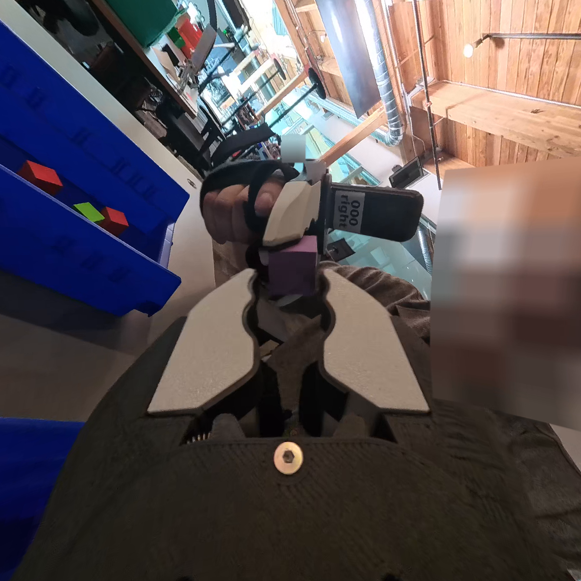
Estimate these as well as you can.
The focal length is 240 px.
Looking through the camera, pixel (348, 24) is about 328.4 cm away.
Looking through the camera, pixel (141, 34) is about 131.2 cm away.
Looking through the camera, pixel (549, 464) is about 27.0 cm away.
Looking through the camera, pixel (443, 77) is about 347.3 cm away.
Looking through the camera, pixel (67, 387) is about 21.1 cm away.
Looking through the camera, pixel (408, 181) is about 253.3 cm away.
